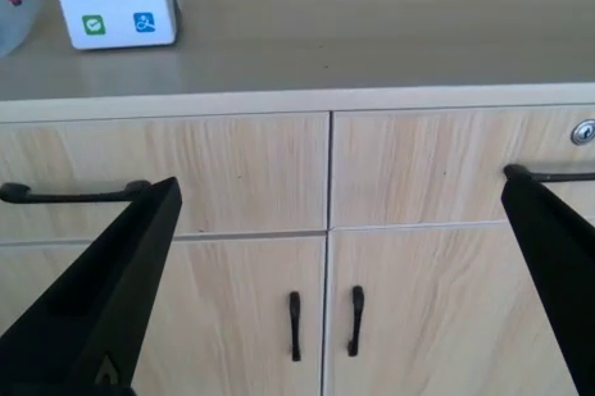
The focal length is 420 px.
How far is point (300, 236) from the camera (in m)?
0.432
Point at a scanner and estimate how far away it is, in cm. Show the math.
Location: (118, 14)
Opposite edges: (62, 12), (178, 12)
Apparent size = 178 - 62 = 116 px
Physical size ≈ 10.2 cm
Distance from the camera = focal length × physical size / apparent size = 420 × 10.2 / 116 = 36.9 cm
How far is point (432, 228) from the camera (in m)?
0.441
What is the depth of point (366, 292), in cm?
50.1
